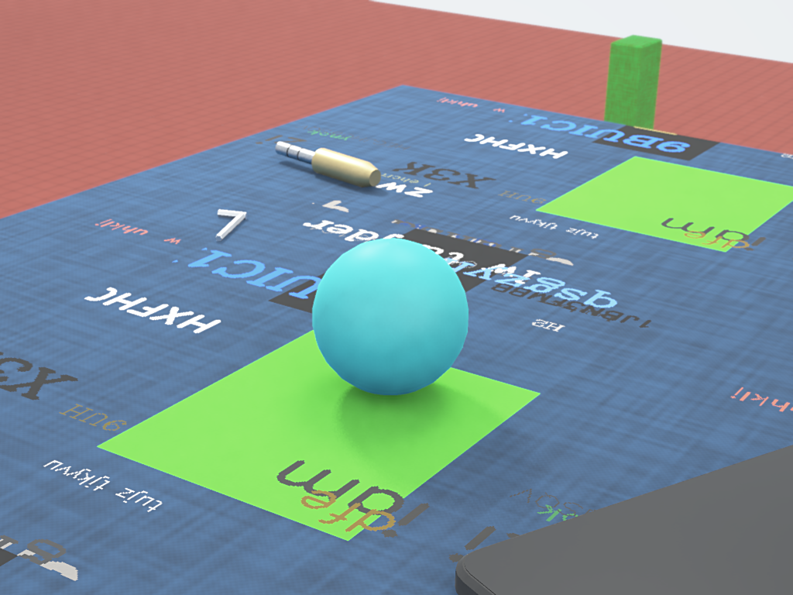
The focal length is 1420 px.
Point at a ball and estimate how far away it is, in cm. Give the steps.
Pixel: (390, 316)
Edge pixels: (312, 316), (468, 316)
Span in the image = 468 − 312 = 156 px
Actual span ≈ 4.9 cm
Distance = focal length × actual span / span in the image = 1420 × 4.9 / 156 = 44.6 cm
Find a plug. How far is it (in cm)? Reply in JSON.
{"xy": [334, 164], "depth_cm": 66.5}
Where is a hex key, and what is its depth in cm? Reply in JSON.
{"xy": [232, 225], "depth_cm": 59.8}
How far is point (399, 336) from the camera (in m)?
0.43
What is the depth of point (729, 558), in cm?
35.6
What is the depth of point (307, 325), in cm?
50.7
